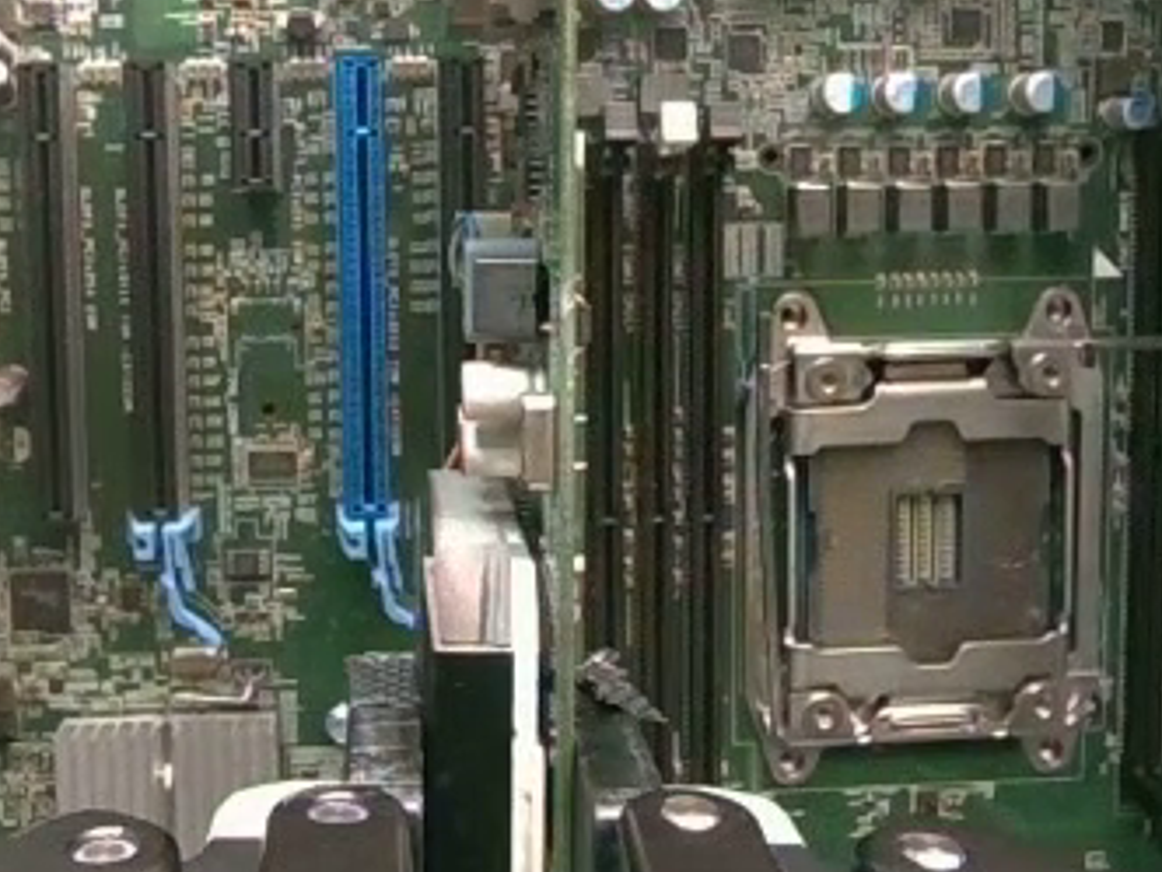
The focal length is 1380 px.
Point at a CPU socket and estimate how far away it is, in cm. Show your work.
Position in the image: (929, 534)
Edges: (921, 346), (927, 742)
Span in pixels = sqrt((927 - 921)**2 + (742 - 346)**2) = 396 px
True span ~ 8.3 cm
Distance = focal length * true span / span in pixels = 1380 * 8.3 / 396 = 28.9 cm
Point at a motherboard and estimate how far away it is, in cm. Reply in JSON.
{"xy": [257, 436], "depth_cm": 27.9}
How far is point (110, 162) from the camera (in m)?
0.27
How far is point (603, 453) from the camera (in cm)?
27.9
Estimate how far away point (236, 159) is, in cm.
26.6
